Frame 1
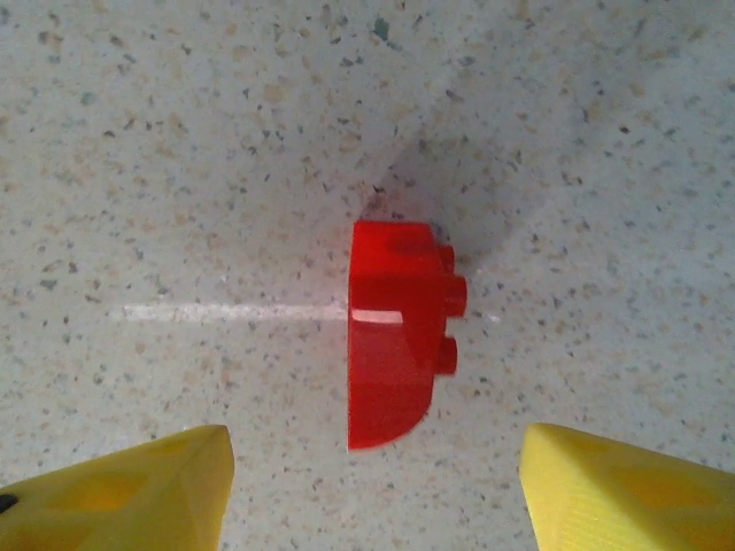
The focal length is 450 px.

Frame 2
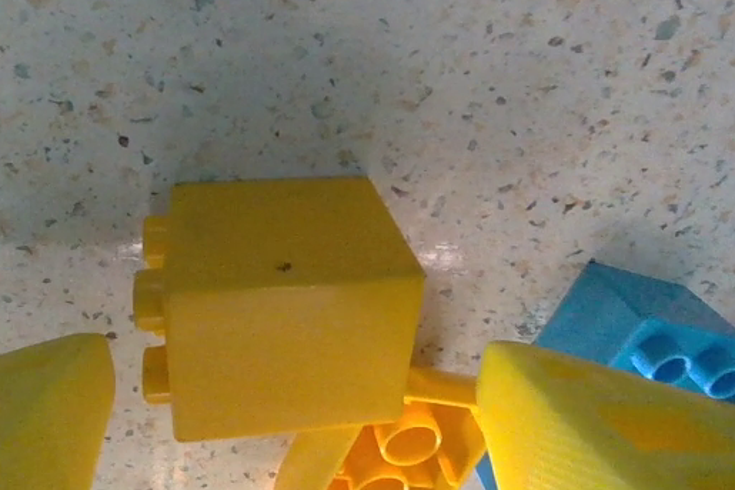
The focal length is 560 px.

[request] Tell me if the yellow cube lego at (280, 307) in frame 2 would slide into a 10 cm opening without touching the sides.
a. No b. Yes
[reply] b. Yes
